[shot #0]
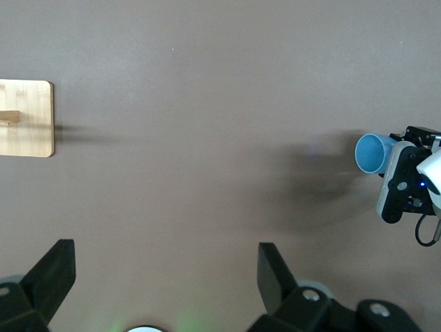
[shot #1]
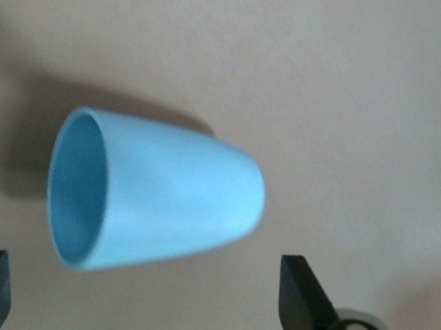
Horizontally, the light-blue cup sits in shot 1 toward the left.
